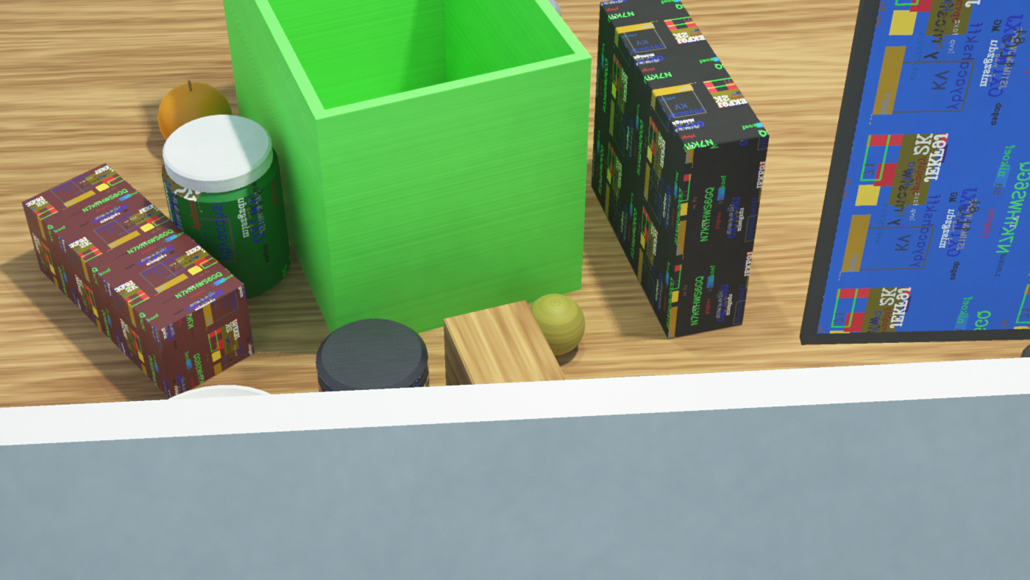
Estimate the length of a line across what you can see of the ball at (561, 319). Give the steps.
True span ≈ 4.4 cm
Edge pixels: (548, 294), (575, 346)
Apparent span = √((575 − 548)² + (346 − 294)²) = 59 px
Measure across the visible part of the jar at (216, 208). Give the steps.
True span ≈ 8.5 cm
Edge pixels: (169, 215), (282, 200)
Apparent span = √((282 − 169)² + (215 − 200)²) = 114 px
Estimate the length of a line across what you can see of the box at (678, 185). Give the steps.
True span ≈ 25.1 cm
Edge pixels: (671, 338), (687, 11)
Apparent span = √((687 − 671)² + (338 − 11)²) = 327 px
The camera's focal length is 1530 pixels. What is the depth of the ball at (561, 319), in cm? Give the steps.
Distance from the camera = focal length × true span ÷ apparent span = 1530 × 4.4 ÷ 59 = 114.1 cm
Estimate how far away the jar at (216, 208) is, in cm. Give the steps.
Distance from the camera = focal length × true span ÷ apparent span = 1530 × 8.5 ÷ 114 = 114.1 cm
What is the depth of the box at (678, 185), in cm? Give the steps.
Distance from the camera = focal length × true span ÷ apparent span = 1530 × 25.1 ÷ 327 = 117.4 cm
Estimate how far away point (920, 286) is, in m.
1.001
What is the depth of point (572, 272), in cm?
120.3
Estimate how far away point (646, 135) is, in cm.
113.7
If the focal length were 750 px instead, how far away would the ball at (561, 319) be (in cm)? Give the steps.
Distance from the camera = focal length × true span ÷ apparent span = 750 × 4.4 ÷ 59 = 55.9 cm
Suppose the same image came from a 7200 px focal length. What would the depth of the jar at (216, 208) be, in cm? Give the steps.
Distance from the camera = focal length × true span ÷ apparent span = 7200 × 8.5 ÷ 114 = 536.8 cm
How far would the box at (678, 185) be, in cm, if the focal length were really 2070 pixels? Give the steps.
Distance from the camera = focal length × true span ÷ apparent span = 2070 × 25.1 ÷ 327 = 158.9 cm
